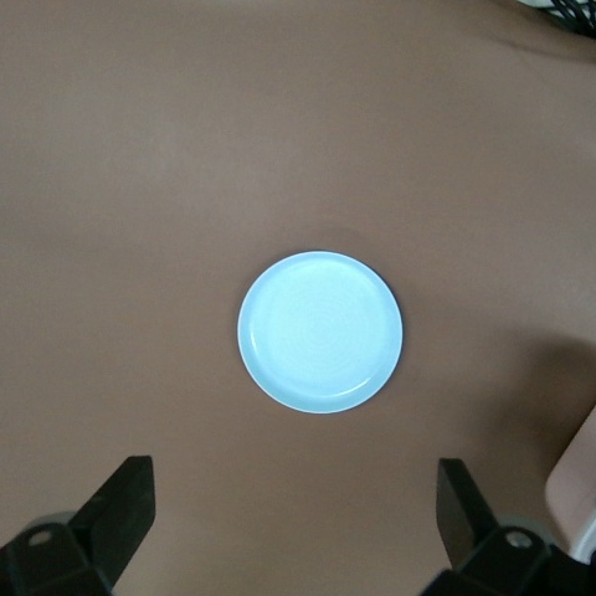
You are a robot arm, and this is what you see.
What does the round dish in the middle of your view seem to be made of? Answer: It looks like smooth plastic or glazed ceramic, though it's hard to be certain which.
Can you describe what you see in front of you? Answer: A pale blue round plate sits in the middle of a plain brown surface, with two black gripper fingers at the bottom of the view. A pale pink object with a white curved part pokes in at the lower right edge. Some dark strands over something white show in the top right corner.
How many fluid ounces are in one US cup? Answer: 8 fluid ounces
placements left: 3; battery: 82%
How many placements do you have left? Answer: 3 placements
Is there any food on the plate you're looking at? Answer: No, it's empty.
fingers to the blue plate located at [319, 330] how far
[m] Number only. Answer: 0.392
